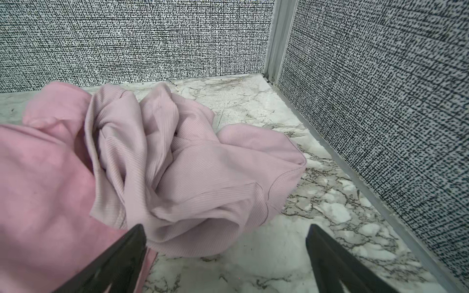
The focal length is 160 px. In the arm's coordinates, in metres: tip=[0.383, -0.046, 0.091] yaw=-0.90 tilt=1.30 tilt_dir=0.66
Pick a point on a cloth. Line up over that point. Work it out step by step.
Cloth: at (189, 181)
Spot straight below the gripper: (224, 270)
Gap right in the picture ≈ -0.032 m
Gap up in the picture ≈ 0.051 m
Picture right, in the arm's axes = (cos(yaw), sin(yaw)) = (cos(-0.90), sin(-0.90)) = (0.622, -0.783)
Picture up, in the arm's axes = (-sin(yaw), cos(yaw)) = (0.783, 0.622)
Move = gap right × picture right + gap up × picture up = -0.032 × (0.622, -0.783) + 0.051 × (0.783, 0.622) = (0.020, 0.057) m
Goal = tip + move = (0.383, -0.046) + (0.020, 0.057) = (0.403, 0.011) m
Distance to move = √(0.020² + 0.057²) = 0.060 m
Lined up to begin with (within 0.02 m)? 0.060 ≥ 0.02, so no
